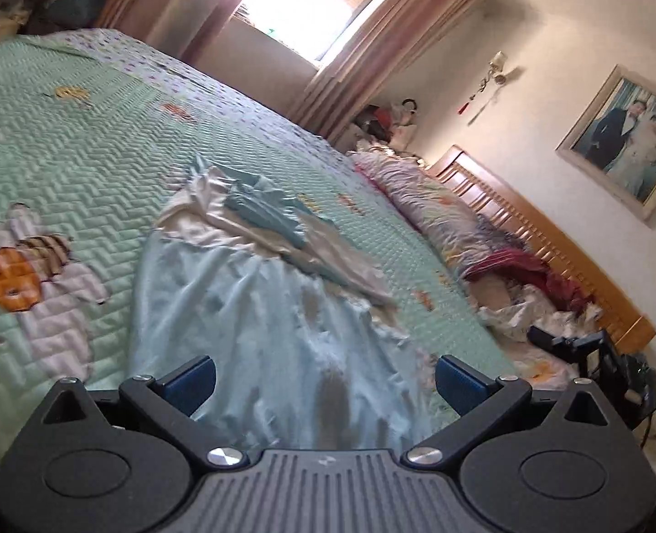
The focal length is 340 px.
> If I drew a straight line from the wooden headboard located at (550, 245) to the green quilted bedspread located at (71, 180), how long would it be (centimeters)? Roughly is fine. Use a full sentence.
The actual distance between the wooden headboard located at (550, 245) and the green quilted bedspread located at (71, 180) is close to 183 cm.
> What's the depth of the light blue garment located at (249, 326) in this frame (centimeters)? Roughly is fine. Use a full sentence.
Relative to the camera, the light blue garment located at (249, 326) sits at a depth of 33 cm.
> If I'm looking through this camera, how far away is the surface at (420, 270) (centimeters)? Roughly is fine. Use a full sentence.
The camera sees the surface at (420, 270) at a depth of 98 cm.
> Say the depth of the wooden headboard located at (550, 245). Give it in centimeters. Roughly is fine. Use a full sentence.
Looking through the camera, the wooden headboard located at (550, 245) is about 146 cm away.
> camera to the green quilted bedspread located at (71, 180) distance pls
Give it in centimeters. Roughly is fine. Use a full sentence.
The green quilted bedspread located at (71, 180) sits 30 cm from the camera.
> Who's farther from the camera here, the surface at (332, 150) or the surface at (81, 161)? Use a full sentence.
Comparing the surface at (81, 161) and the surface at (332, 150), the more distant object is the surface at (332, 150).
